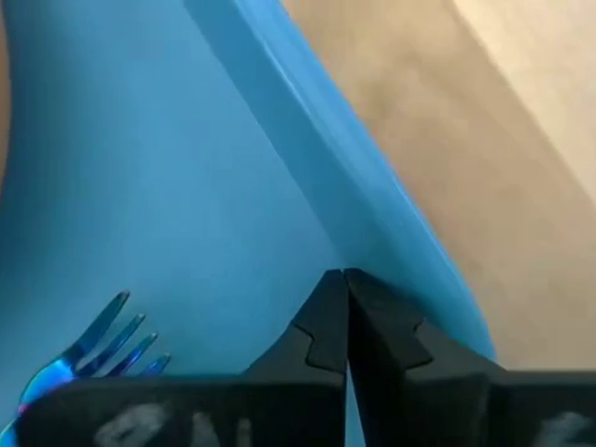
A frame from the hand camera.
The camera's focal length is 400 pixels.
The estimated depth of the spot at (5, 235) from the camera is 124 millimetres.
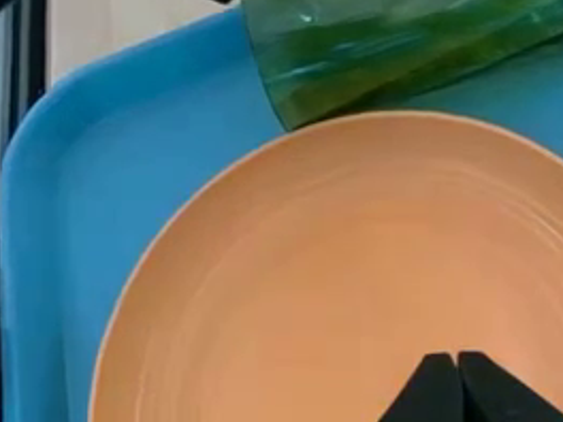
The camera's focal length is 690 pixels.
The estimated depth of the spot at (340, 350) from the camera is 313 millimetres.
